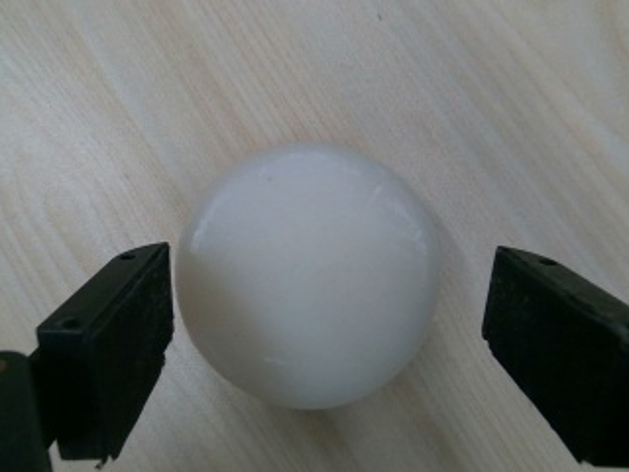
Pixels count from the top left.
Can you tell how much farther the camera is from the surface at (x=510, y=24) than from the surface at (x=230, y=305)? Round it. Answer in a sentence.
My estimate is 0.04 m.
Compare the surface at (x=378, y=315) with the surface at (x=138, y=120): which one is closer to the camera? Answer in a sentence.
Pretty sure it's the surface at (x=378, y=315).
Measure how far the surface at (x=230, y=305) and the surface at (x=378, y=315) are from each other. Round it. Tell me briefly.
Just about 0.03 m.
